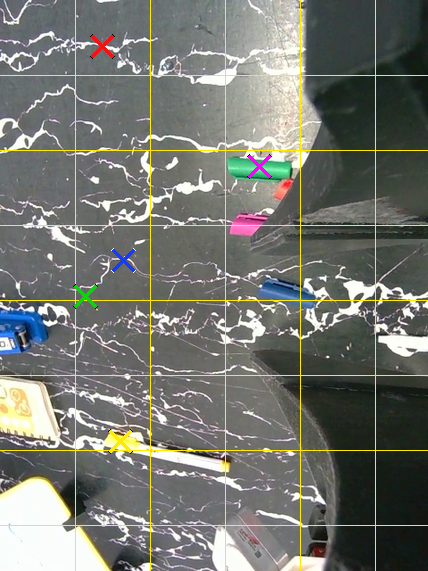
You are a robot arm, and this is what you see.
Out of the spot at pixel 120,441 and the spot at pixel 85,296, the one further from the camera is the spot at pixel 120,441.
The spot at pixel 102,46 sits 23.7 cm from the camera.
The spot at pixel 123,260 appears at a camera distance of 29.8 cm.
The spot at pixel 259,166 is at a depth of 22.9 cm.
